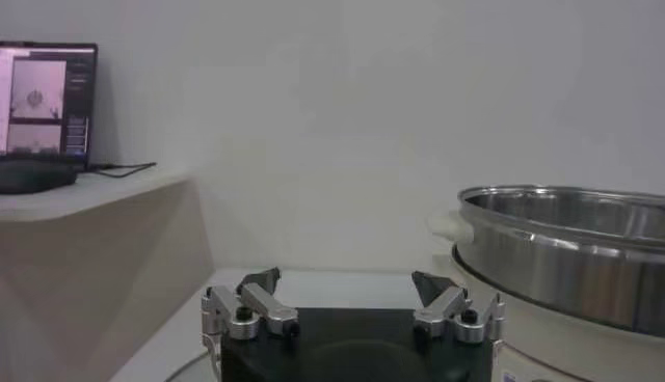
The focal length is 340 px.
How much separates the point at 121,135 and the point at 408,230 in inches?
25.27

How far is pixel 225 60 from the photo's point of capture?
2.248ft

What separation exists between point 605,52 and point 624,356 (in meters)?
0.571

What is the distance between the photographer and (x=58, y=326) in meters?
0.795

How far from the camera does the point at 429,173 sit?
681 millimetres

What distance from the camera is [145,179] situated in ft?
1.996

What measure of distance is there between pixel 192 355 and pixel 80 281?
1.628ft

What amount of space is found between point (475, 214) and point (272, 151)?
45.2cm

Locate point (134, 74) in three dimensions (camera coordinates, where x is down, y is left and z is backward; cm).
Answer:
(-24.6, 41.6, -70.6)

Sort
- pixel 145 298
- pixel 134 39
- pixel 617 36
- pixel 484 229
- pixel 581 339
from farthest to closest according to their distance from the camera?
pixel 145 298
pixel 134 39
pixel 617 36
pixel 484 229
pixel 581 339

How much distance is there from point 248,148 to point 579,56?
647 mm

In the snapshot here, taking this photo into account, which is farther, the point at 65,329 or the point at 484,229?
the point at 65,329

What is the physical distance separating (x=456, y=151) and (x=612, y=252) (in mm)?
427

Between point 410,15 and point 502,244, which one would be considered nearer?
point 502,244

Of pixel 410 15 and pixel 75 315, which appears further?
pixel 75 315

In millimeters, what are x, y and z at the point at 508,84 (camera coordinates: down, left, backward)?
(-204, -330, -643)

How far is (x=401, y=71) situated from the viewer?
65.8cm

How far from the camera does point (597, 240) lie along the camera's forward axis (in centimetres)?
27.0

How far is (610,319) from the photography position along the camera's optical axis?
26.7 cm

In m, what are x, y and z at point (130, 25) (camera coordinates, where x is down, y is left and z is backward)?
(-0.342, 0.417, -0.693)

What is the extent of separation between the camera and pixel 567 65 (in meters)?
0.621

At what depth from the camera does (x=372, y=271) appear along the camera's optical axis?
71.6 centimetres

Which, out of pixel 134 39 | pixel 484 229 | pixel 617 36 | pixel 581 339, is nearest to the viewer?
pixel 581 339
